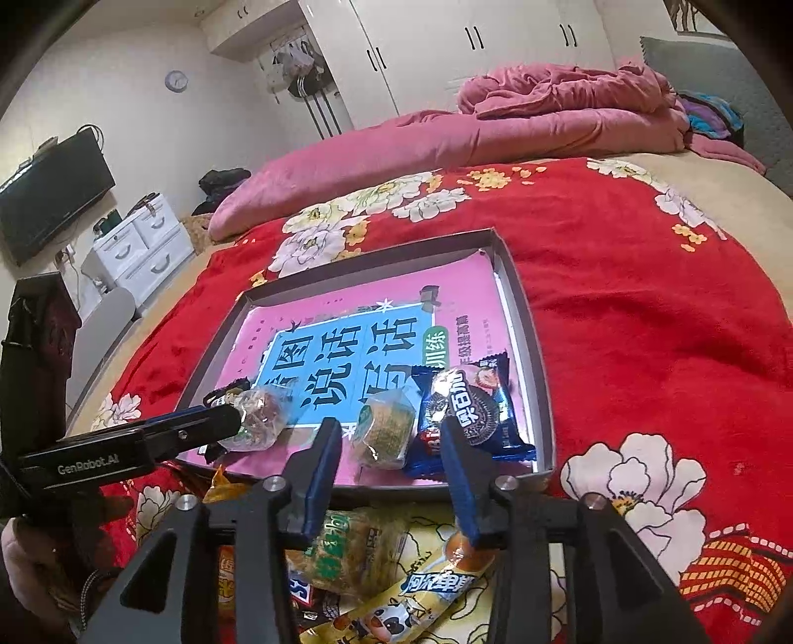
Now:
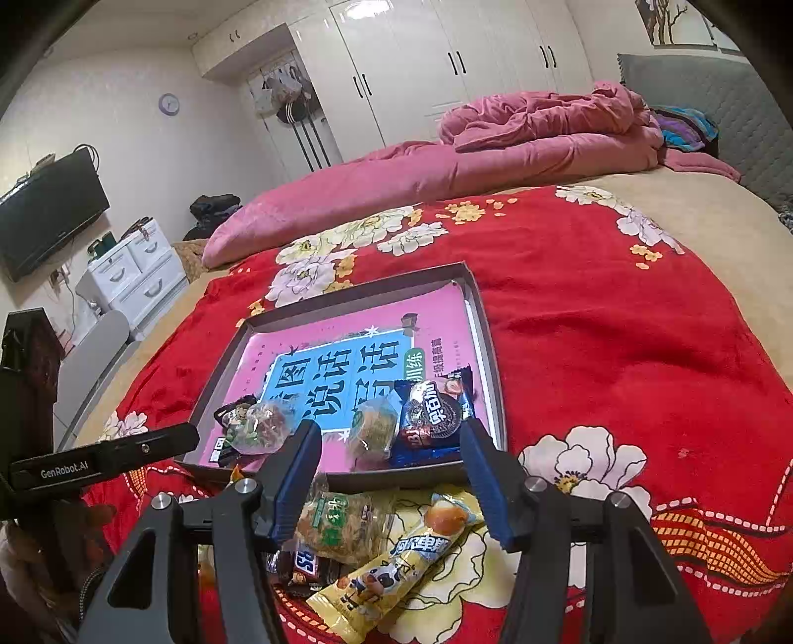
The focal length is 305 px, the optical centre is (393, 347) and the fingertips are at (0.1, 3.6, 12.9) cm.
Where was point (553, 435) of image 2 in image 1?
[605, 443]
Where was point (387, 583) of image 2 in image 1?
[395, 629]
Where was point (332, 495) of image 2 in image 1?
[331, 514]
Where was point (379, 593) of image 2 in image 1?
[385, 640]
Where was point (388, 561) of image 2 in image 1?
[397, 600]
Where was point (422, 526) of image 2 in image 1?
[443, 560]
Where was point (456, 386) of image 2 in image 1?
[490, 378]
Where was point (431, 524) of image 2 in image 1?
[454, 557]
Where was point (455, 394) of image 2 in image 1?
[489, 388]
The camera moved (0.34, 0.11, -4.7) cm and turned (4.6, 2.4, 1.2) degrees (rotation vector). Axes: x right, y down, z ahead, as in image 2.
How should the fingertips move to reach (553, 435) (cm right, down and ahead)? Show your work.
Match in image 1: (605, 443)
Lens distortion: too large to triangulate
Depth by eye ≈ 17.3 cm
Right of the camera ≈ 10.5 cm
Down from the camera ≈ 5.7 cm
Offset = (right, down, depth) - fingertips = (10.5, 5.7, 17.3) - (0.1, 3.6, 12.9) = (10.4, 2.1, 4.4) cm
Between the fingers? no
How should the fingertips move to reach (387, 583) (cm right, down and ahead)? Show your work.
Match in image 1: (395, 629)
Lens distortion: too large to triangulate
Depth by eye ≈ 12.3 cm
Right of the camera ≈ -0.3 cm
Down from the camera ≈ 12.2 cm
Offset = (right, down, depth) - fingertips = (-0.3, 12.2, 12.3) - (0.1, 3.6, 12.9) = (-0.4, 8.6, -0.6) cm
Between the fingers? no
